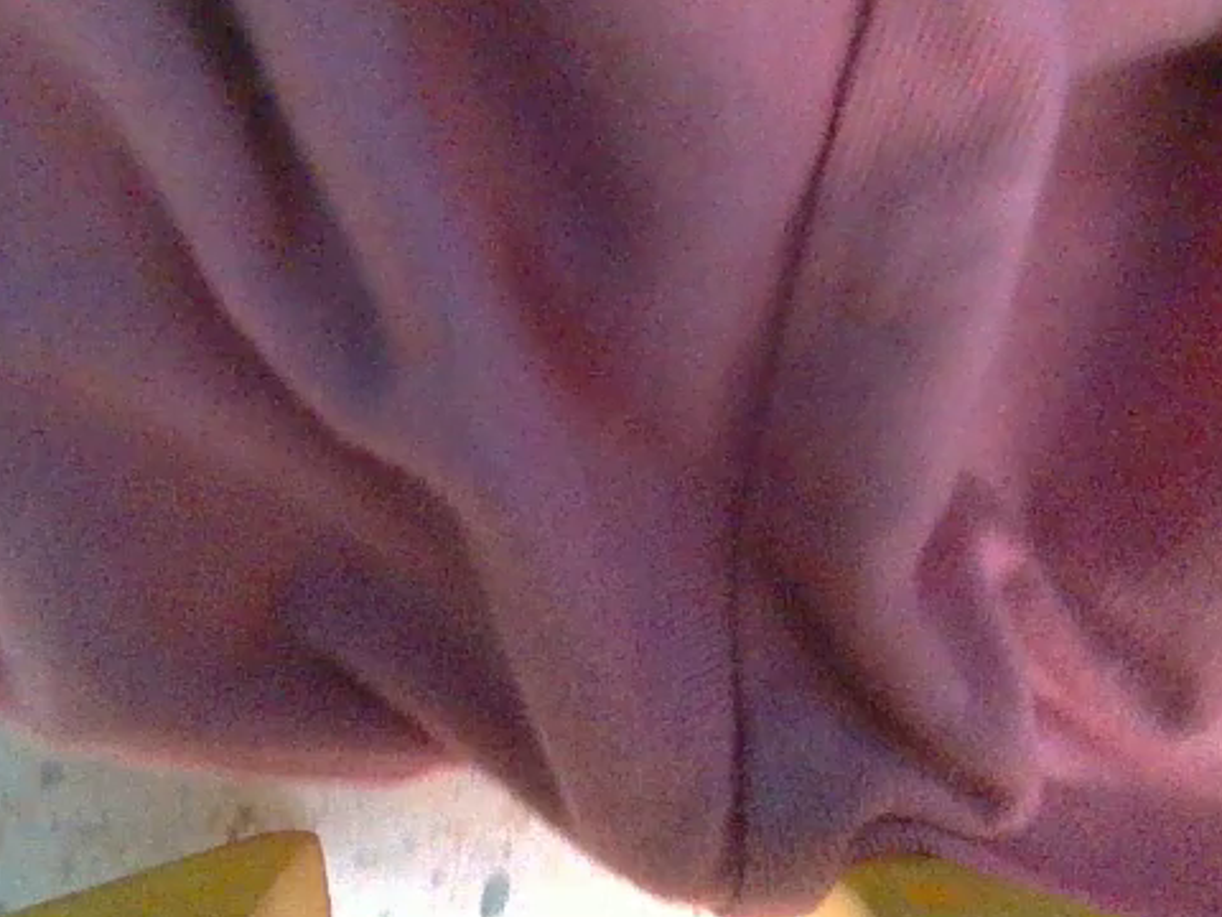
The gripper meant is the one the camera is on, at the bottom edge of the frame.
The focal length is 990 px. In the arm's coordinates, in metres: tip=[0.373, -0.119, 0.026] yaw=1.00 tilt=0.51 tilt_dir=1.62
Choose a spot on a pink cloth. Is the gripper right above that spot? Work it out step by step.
Pink cloth: pixel (744, 385)
Where the gripper would land: (509, 823)
Error right in the picture ~ 0.014 m
Error up in the picture ~ 0.046 m
Picture right, in the arm's axes = (cos(yaw), sin(yaw)) = (cos(1.00), sin(1.00)) = (0.540, 0.841)
Picture up, in the arm's axes = (-sin(yaw), cos(yaw)) = (-0.841, 0.540)
Move = error right * picture right + error up * picture up = 0.014 * (0.540, 0.841) + 0.046 * (-0.841, 0.540) = (-0.031, 0.037) m
Target = tip + move = (0.373, -0.119) + (-0.031, 0.037) = (0.342, -0.082) m
Distance to move = sqrt((-0.031)**2 + 0.037**2) = 0.048 m
Lined up (within 0.02 m)? 0.048 >= 0.02, so no
